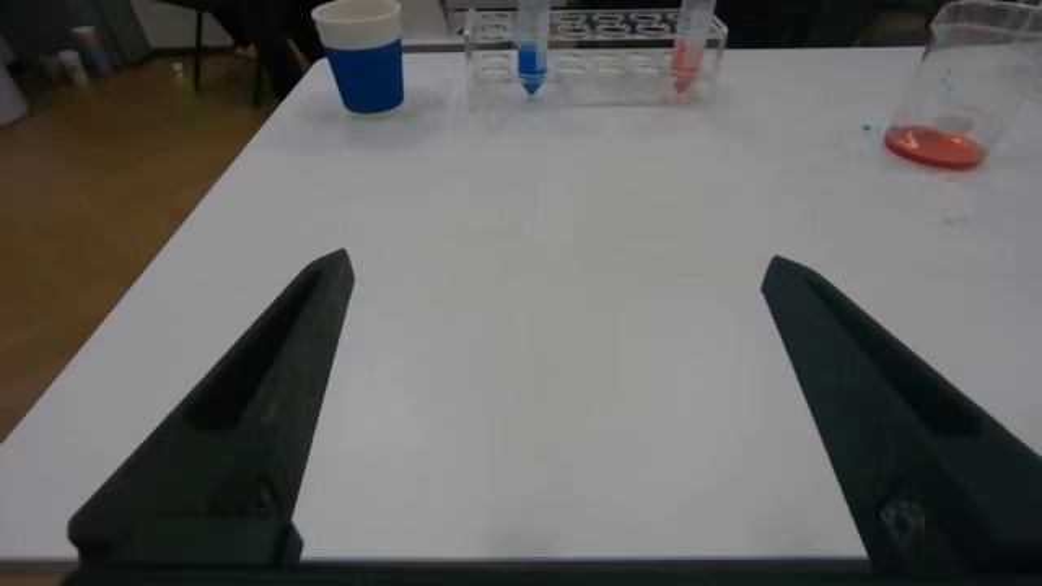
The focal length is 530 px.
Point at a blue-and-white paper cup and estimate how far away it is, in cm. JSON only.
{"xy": [375, 83], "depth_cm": 48.0}
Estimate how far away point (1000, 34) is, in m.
0.36
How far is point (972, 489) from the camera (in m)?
0.07
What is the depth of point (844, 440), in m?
0.10
